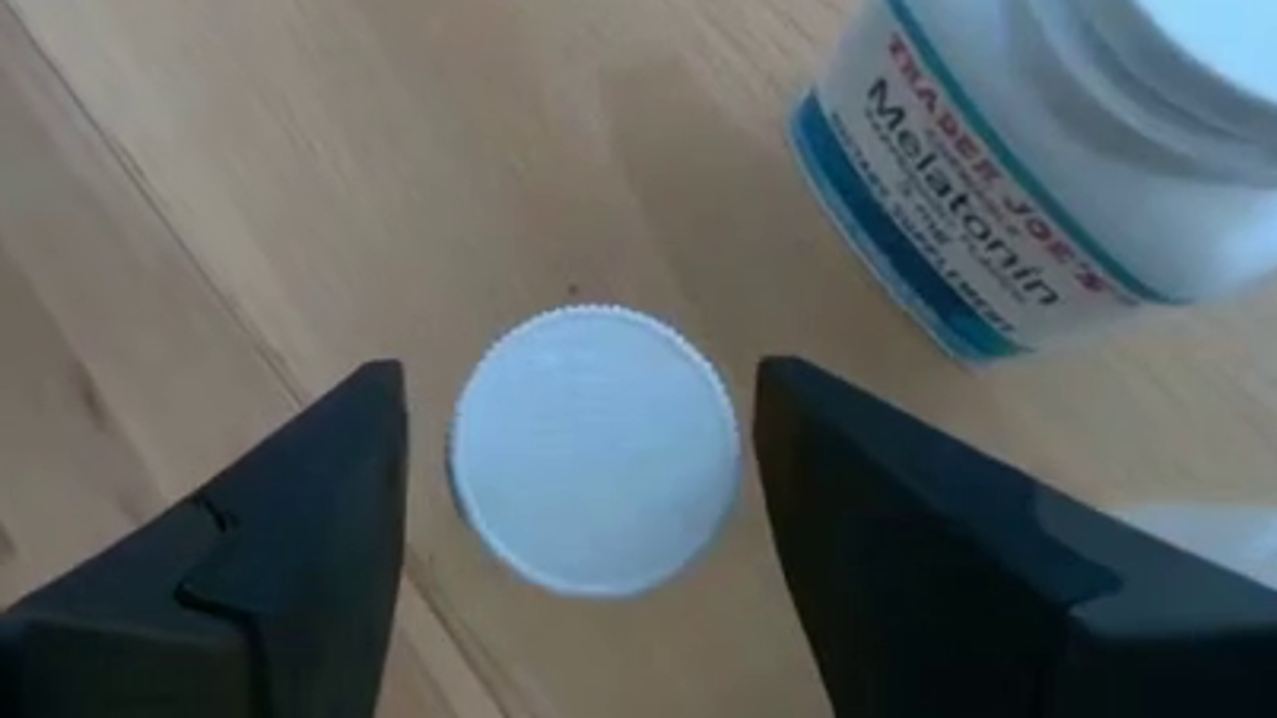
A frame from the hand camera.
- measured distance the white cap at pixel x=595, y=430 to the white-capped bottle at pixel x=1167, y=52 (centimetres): 5.5
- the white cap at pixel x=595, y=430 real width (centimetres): 2.6
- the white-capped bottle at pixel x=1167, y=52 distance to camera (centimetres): 7.8
